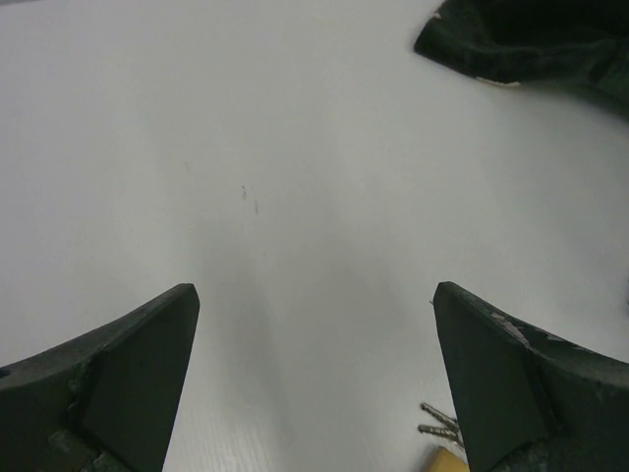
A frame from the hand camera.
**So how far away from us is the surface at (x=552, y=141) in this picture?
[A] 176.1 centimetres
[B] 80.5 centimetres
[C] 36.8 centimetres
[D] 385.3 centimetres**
C

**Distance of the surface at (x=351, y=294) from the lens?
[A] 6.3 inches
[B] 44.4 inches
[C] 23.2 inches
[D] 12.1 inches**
D

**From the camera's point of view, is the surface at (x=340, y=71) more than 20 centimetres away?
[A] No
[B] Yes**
B

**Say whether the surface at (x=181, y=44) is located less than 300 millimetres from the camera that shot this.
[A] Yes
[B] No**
B

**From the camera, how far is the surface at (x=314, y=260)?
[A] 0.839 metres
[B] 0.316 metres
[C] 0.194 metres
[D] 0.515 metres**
B

